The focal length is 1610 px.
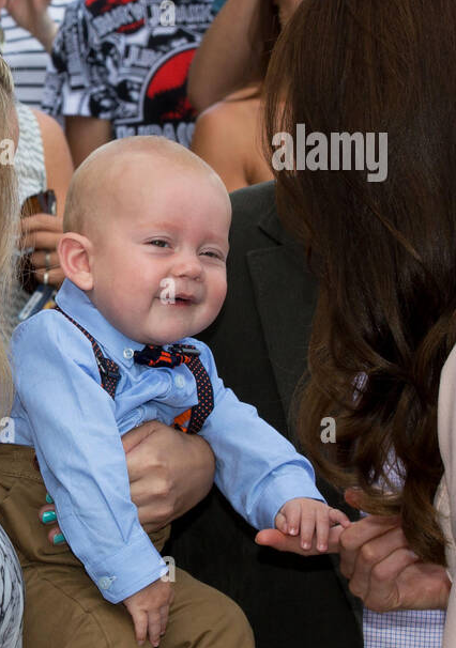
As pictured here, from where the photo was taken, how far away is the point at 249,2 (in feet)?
12.2

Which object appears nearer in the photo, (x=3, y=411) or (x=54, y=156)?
(x=3, y=411)

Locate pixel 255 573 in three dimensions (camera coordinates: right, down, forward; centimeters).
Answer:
(5, 40, 264)

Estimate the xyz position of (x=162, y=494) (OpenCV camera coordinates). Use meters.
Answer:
(-0.10, 0.26, 2.51)

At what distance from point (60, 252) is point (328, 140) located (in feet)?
2.76

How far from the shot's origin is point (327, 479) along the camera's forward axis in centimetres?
250

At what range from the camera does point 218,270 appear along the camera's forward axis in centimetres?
257

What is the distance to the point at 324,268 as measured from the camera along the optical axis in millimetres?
1894

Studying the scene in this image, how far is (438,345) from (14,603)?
73cm

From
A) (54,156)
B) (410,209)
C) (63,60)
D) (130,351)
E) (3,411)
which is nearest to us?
(410,209)

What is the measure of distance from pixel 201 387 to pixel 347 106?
92 centimetres

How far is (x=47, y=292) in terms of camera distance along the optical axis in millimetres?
3593

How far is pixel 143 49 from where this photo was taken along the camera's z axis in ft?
14.6

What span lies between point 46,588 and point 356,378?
76 cm

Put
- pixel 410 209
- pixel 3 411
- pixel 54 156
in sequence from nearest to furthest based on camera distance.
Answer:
pixel 410 209, pixel 3 411, pixel 54 156

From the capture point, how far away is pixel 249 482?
100 inches

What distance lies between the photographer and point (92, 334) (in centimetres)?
258

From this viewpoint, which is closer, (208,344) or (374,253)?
(374,253)

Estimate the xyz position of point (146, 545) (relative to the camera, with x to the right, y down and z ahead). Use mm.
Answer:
(-120, 328, 2438)

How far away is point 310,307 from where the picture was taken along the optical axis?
2588 mm

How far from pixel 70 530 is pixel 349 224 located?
82cm

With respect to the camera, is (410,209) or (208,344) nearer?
(410,209)

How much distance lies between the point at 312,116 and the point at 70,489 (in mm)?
845
